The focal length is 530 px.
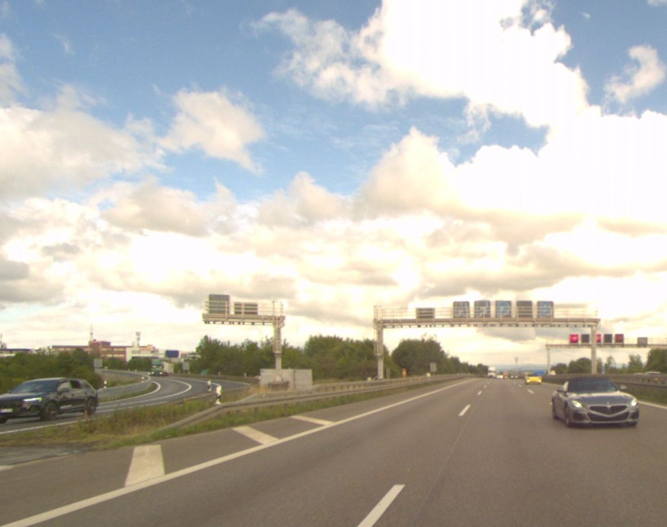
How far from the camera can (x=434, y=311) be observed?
159 feet

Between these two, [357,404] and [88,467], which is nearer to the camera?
[88,467]

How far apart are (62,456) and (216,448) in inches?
125

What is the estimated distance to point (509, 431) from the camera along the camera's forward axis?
13094 millimetres

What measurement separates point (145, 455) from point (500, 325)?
40444mm

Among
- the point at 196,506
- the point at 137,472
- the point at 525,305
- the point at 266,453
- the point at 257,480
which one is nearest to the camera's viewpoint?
the point at 196,506

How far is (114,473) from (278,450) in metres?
3.17

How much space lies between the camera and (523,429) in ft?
44.7

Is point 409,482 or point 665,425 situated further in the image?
point 665,425

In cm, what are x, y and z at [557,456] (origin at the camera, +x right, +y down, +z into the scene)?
(411, 352, 896)

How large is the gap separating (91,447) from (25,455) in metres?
1.42

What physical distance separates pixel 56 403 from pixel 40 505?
18055 mm

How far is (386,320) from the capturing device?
48.7 metres

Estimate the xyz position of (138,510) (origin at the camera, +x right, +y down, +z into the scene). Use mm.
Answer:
(-2457, 3226, 7515)

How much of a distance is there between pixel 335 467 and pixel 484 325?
3956 cm

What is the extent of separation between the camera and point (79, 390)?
1084 inches

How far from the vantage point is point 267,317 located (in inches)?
1816

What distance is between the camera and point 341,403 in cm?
2889

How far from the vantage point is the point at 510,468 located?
806 cm

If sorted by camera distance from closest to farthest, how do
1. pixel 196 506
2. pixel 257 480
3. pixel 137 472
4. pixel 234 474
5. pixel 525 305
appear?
pixel 196 506 → pixel 257 480 → pixel 234 474 → pixel 137 472 → pixel 525 305

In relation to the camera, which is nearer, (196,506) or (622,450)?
(196,506)

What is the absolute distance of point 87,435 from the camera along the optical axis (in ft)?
62.8

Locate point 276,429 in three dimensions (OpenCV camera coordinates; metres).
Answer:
(-1.71, 5.24, 17.61)
